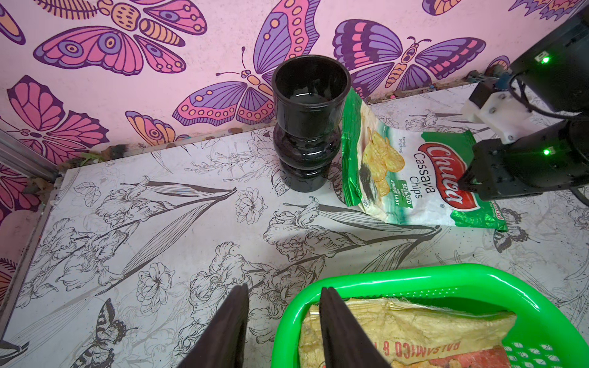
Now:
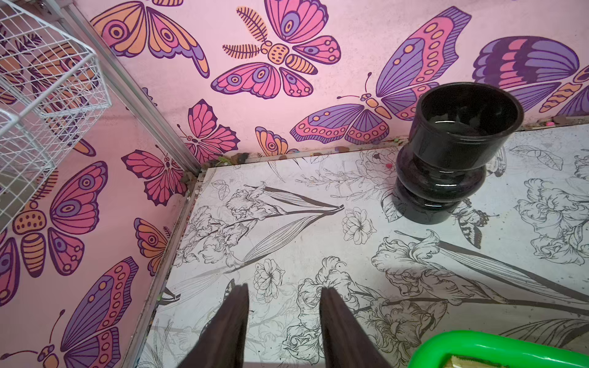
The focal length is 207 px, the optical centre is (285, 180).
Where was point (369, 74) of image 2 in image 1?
[243, 48]
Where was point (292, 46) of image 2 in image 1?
[142, 8]
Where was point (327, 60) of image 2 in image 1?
[192, 30]
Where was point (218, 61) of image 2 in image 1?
[34, 21]
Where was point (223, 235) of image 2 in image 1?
[93, 250]
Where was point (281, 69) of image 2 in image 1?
[136, 37]
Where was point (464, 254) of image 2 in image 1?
[337, 212]
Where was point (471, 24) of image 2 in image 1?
[323, 3]
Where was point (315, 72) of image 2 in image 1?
[182, 43]
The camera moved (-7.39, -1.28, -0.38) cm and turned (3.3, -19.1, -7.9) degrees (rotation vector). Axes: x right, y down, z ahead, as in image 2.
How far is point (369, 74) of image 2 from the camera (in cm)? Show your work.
Match in image 1: (243, 48)
Lens distortion: small, but non-square pixels can throw off triangulation
Depth ≈ 37.1 cm
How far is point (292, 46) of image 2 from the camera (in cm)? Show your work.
Match in image 1: (142, 8)
Lens distortion: small, but non-square pixels can throw off triangulation
Depth ≈ 35.4 cm
